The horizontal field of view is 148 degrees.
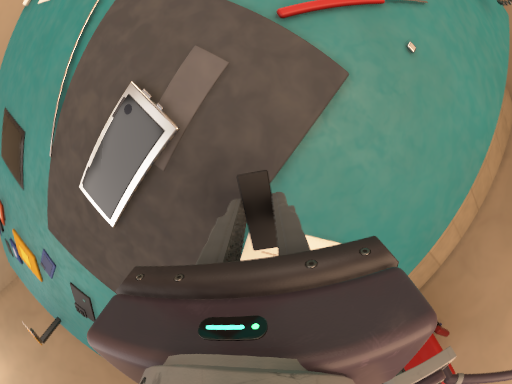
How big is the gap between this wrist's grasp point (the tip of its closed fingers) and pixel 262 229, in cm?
2.2

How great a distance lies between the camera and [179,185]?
0.916 feet

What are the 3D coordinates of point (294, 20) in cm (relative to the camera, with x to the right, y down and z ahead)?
(5.5, -24.6, 20.6)

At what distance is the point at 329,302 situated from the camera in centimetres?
4.6

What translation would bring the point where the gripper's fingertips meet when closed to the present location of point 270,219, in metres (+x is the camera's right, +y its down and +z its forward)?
(0.011, 0.011, -0.001)

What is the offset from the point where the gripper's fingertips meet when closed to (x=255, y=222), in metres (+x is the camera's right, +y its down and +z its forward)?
(-0.003, 0.014, 0.000)

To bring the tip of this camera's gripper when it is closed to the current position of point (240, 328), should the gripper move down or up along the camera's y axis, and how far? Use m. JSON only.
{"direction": "down", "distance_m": 0.021}

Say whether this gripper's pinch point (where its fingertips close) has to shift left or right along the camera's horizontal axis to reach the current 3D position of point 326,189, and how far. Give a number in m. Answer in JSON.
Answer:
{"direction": "right", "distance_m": 0.102}

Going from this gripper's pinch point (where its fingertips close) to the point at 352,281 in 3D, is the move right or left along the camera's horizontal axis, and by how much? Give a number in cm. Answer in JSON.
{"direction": "right", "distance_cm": 2.6}

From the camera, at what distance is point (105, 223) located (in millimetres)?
310

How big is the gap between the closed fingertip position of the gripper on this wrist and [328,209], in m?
0.15

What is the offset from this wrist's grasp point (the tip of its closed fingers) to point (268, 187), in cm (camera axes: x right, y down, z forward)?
(0.8, -1.8, -1.1)

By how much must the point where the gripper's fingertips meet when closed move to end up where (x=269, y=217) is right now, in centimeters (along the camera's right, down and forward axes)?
(1.0, 0.9, -0.2)

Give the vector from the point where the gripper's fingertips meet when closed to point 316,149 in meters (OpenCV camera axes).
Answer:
(0.082, -0.074, 0.080)

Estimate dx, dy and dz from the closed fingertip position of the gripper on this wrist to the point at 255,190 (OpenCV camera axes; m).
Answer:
(-0.003, -0.016, -0.010)

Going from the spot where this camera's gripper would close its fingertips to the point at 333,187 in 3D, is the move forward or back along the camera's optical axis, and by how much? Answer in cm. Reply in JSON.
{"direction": "forward", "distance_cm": 9.6}

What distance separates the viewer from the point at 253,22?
7.97 inches

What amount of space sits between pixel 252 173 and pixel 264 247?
0.08m

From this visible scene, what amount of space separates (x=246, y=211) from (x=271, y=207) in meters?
0.02

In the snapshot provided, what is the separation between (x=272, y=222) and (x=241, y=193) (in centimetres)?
4.0
